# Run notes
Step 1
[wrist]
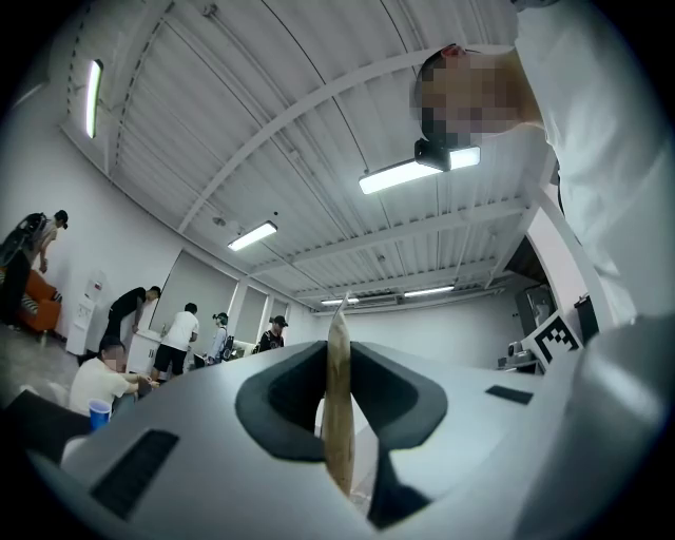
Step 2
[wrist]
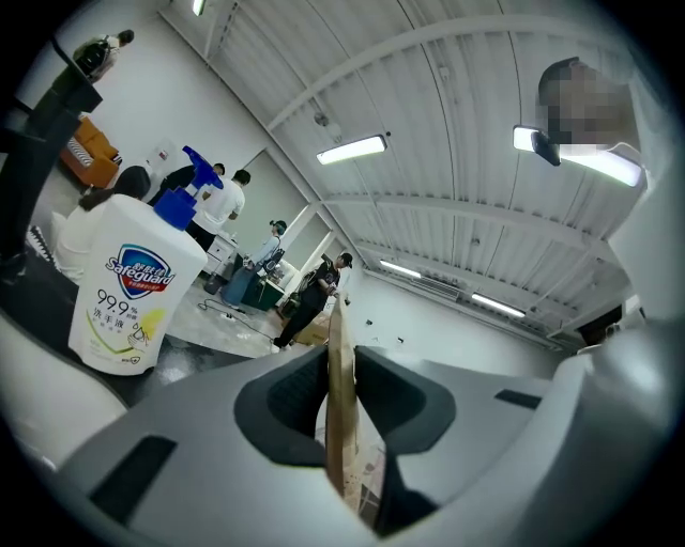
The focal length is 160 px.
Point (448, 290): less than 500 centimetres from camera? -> Yes.
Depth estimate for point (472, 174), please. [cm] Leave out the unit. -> 135
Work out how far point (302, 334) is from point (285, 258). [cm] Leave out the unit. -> 178
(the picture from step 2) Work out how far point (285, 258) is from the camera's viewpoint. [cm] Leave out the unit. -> 355
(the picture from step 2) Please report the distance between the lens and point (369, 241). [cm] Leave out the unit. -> 433
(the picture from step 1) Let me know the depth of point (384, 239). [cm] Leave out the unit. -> 225
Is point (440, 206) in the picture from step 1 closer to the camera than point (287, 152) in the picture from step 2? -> Yes.
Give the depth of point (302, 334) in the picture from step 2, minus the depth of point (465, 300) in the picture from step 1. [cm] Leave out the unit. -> -108
